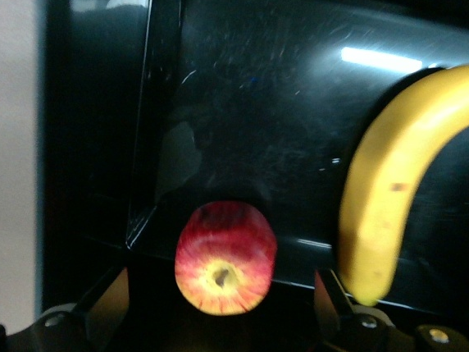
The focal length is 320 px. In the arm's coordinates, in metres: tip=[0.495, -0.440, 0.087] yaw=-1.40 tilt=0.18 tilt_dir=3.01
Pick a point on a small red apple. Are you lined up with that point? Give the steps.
Small red apple: pixel (225, 258)
Spot straight below the gripper: (226, 257)
Offset right in the image ≈ -0.001 m
Offset up in the image ≈ -0.001 m
Image right, in the arm's axes = (cos(yaw), sin(yaw)) = (cos(-1.40), sin(-1.40)) = (0.170, -0.985)
Image up, in the arm's axes = (-sin(yaw), cos(yaw)) = (0.985, 0.170)
Move = offset right × image right + offset up × image up = -0.001 × (0.170, -0.985) + (-0.001) × (0.985, 0.170) = (-0.001, 0.001) m
New position = tip + move = (0.495, -0.440) + (-0.001, 0.001) = (0.494, -0.439) m
Length of the move = √((-0.001)² + 0.001²) = 0.001 m
Lined up (within 0.02 m)? 0.001 < 0.02, so yes
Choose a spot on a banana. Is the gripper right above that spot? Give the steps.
Banana: pixel (386, 194)
Spot straight below the gripper: (226, 257)
Offset right in the image ≈ 0.100 m
Offset up in the image ≈ 0.031 m
Image right, in the arm's axes = (cos(yaw), sin(yaw)) = (cos(-1.40), sin(-1.40)) = (0.170, -0.985)
Image up, in the arm's axes = (-sin(yaw), cos(yaw)) = (0.985, 0.170)
Move = offset right × image right + offset up × image up = 0.100 × (0.170, -0.985) + 0.031 × (0.985, 0.170) = (0.048, -0.093) m
New position = tip + move = (0.495, -0.440) + (0.048, -0.093) = (0.543, -0.533) m
Length of the move = √(0.048² + (-0.093)²) = 0.105 m
Lined up (within 0.02 m)? 0.105 ≥ 0.02, so no
